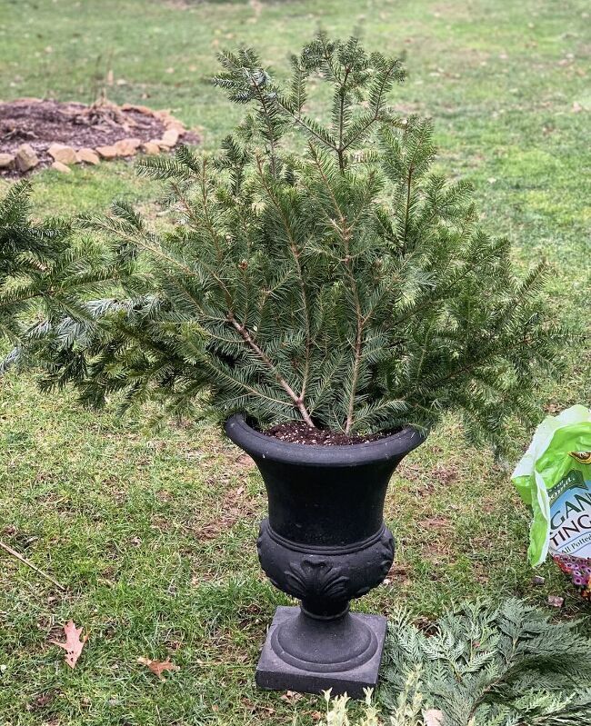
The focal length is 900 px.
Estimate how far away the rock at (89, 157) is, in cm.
823.4
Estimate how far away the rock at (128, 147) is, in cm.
851.6
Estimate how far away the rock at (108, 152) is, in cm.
840.6
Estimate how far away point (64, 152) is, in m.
8.180
